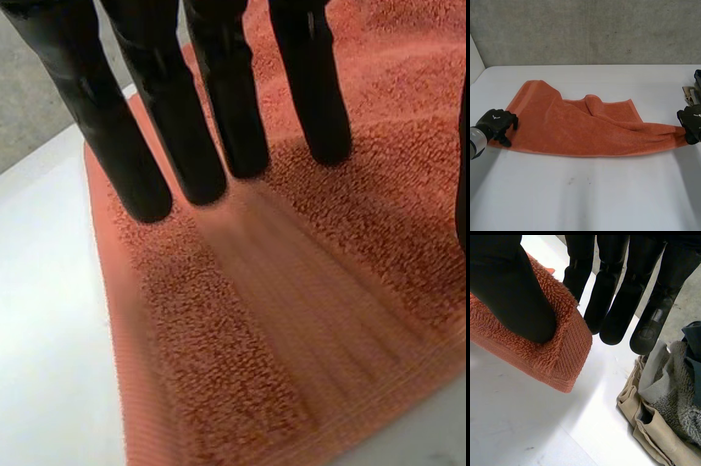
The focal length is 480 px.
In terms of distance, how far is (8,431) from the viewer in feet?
0.545

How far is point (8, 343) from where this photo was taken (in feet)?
0.692

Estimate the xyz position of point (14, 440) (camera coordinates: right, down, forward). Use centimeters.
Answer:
(-6.9, 6.6, 16.1)

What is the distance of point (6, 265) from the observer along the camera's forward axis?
28.7 centimetres

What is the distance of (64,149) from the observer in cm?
48.1

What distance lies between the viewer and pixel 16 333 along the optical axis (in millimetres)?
214

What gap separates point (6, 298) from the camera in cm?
25.0

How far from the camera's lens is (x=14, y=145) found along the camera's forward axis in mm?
569

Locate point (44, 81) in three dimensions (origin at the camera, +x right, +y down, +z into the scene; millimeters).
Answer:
(-207, -169, 561)

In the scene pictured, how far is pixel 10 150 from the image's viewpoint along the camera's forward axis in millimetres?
569

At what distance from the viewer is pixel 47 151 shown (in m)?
0.523
